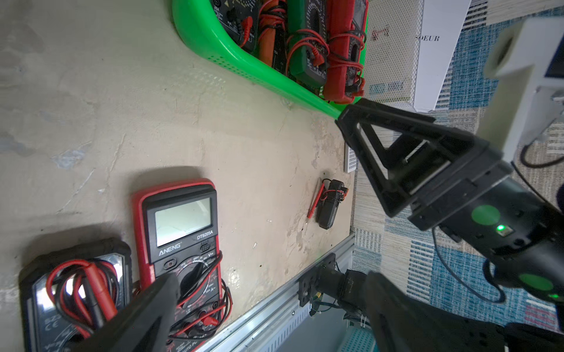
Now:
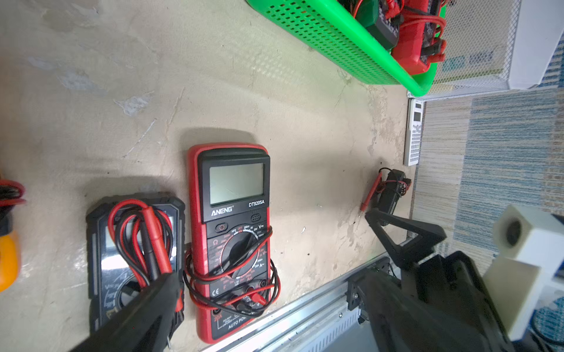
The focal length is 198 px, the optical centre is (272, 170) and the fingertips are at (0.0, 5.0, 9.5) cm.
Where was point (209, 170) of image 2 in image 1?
[154, 215]
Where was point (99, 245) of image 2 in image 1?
[36, 310]
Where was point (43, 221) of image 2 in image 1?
out of view
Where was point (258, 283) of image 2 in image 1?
[210, 306]
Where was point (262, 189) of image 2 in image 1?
[210, 220]
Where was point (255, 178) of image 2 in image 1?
[202, 212]
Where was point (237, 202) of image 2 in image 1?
[185, 238]
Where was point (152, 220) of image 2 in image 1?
[96, 274]
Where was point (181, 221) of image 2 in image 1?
[128, 266]
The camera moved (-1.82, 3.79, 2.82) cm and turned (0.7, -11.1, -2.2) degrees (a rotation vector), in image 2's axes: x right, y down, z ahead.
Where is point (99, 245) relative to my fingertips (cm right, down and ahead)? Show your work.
In image 1: (36, 310)
Lens distortion: small, but non-square pixels can throw off triangulation
Depth ≈ 13.8 cm
Right of the camera ≈ -12.1 cm
Down from the camera ≈ 4.9 cm
Offset = (right, down, depth) − fingertips = (-12.1, 4.9, 13.8) − (0.0, 5.0, 9.5) = (-12.1, -0.1, 4.3) cm
Between the fingers? no
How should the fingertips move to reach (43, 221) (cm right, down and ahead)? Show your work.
In image 1: out of view, so can't triangulate
Depth ≈ 13.9 cm
Right of the camera ≈ -16.2 cm
Down from the camera ≈ 3.4 cm
Offset = (right, down, depth) − fingertips = (-16.2, 3.4, 13.9) − (0.0, 5.0, 9.5) = (-16.2, -1.6, 4.4) cm
Between the fingers? no
